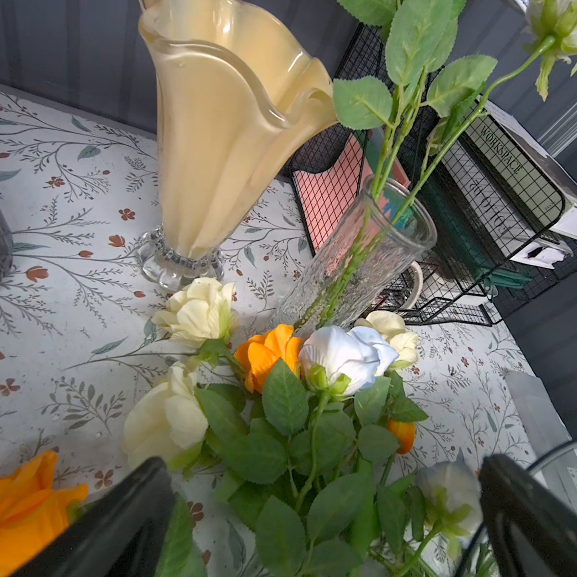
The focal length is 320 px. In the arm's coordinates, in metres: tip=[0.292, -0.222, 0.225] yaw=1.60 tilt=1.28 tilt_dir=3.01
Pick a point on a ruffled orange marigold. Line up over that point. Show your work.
Ruffled orange marigold: at (7, 521)
Where the gripper would land: (186, 555)
Error right in the image ≈ -0.098 m
Error up in the image ≈ 0.005 m
Image right, in the arm's axes = (cos(yaw), sin(yaw)) = (cos(1.60), sin(1.60)) = (-0.029, 1.000)
Image up, in the arm's axes = (-sin(yaw), cos(yaw)) = (-1.000, -0.029)
Move = error right × image right + error up × image up = -0.098 × (-0.029, 1.000) + 0.005 × (-1.000, -0.029) = (-0.002, -0.098) m
New position = tip + move = (0.292, -0.222) + (-0.002, -0.098) = (0.290, -0.320) m
Length of the move = √((-0.002)² + (-0.098)²) = 0.098 m
Lined up already (within 0.02 m)? 0.098 ≥ 0.02, so no
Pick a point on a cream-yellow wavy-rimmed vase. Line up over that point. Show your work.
Cream-yellow wavy-rimmed vase: at (244, 93)
Where the gripper would land: (186, 555)
Error right in the image ≈ -0.060 m (measured in the arm's xy plane; from this camera angle, the point appears right of the landing spot)
Error up in the image ≈ 0.177 m
Image right, in the arm's axes = (cos(yaw), sin(yaw)) = (cos(1.60), sin(1.60)) = (-0.029, 1.000)
Image up, in the arm's axes = (-sin(yaw), cos(yaw)) = (-1.000, -0.029)
Move = error right × image right + error up × image up = -0.060 × (-0.029, 1.000) + 0.177 × (-1.000, -0.029) = (-0.175, -0.065) m
New position = tip + move = (0.292, -0.222) + (-0.175, -0.065) = (0.117, -0.287) m
Length of the move = √((-0.175)² + (-0.065)²) = 0.187 m
Lined up already (within 0.02 m)? 0.187 ≥ 0.02, so no
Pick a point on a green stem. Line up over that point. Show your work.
Green stem: at (549, 41)
Where the gripper would land: (186, 555)
Error right in the image ≈ 0.145 m
Error up in the image ≈ 0.295 m
Image right, in the arm's axes = (cos(yaw), sin(yaw)) = (cos(1.60), sin(1.60)) = (-0.029, 1.000)
Image up, in the arm's axes = (-sin(yaw), cos(yaw)) = (-1.000, -0.029)
Move = error right × image right + error up × image up = 0.145 × (-0.029, 1.000) + 0.295 × (-1.000, -0.029) = (-0.299, 0.136) m
New position = tip + move = (0.292, -0.222) + (-0.299, 0.136) = (-0.007, -0.086) m
Length of the move = √((-0.299)² + 0.136²) = 0.328 m
Lined up already (within 0.02 m)? 0.328 ≥ 0.02, so no
